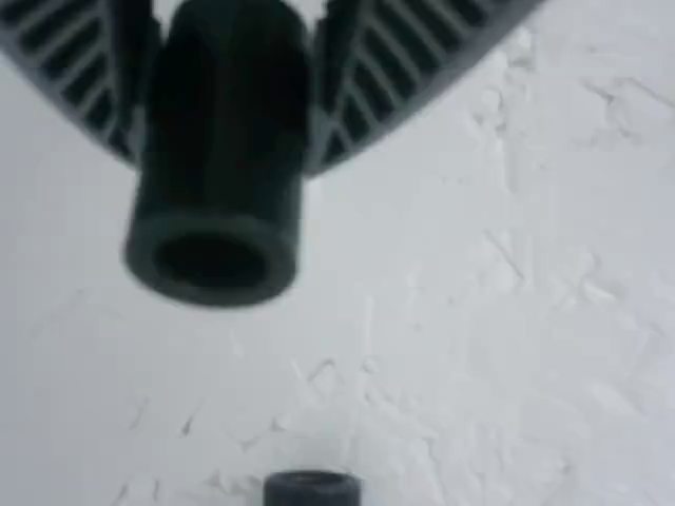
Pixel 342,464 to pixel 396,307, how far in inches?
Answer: Approximately 2.8 in.
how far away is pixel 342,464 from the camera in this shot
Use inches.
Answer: About 8.2 in.
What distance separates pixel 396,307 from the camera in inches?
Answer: The depth is 8.3 in.
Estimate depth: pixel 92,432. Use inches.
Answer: 7.8 in or so.
